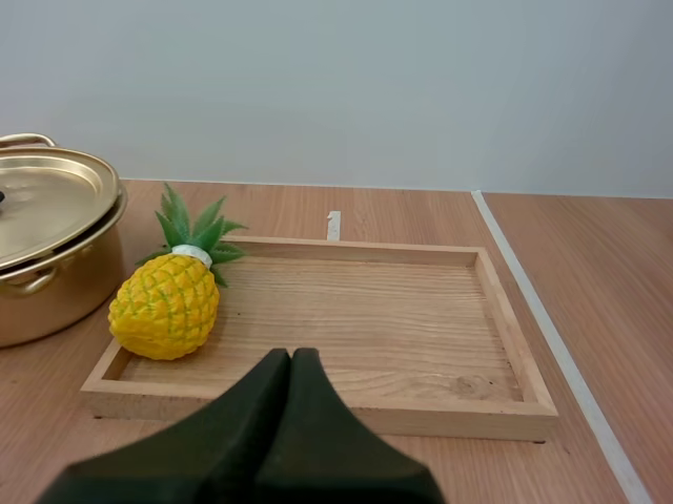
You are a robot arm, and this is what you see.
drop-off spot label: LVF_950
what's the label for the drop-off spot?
LVF_950

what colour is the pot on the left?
the pot is gold.

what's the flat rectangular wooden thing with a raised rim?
a wooden tray

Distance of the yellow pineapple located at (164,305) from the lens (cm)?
The camera is 22.5cm from the yellow pineapple located at (164,305).

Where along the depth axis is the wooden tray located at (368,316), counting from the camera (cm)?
About 29.7cm from the camera.

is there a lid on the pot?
yes, there is

